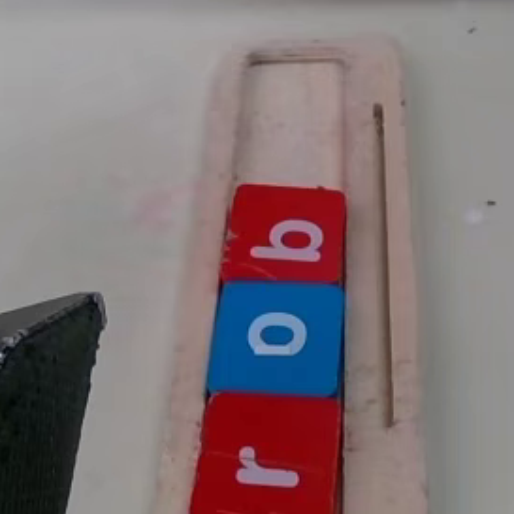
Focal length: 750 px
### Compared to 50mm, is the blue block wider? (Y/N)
N

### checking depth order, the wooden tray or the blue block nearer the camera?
Looks like the blue block.

